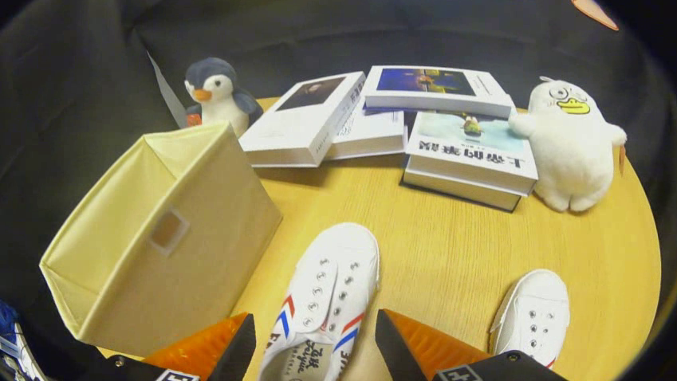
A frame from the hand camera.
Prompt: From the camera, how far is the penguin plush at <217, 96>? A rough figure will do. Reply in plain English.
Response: The depth is 16 in.

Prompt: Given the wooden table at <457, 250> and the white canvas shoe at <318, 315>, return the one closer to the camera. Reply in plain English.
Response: The nearer one is the white canvas shoe.

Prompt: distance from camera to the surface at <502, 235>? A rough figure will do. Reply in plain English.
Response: Looks like 10 in.

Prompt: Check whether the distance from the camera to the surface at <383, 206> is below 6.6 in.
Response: No

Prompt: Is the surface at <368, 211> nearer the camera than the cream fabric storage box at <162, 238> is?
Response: No

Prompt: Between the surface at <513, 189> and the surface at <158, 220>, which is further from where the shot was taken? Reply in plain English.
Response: I think the surface at <513, 189>.

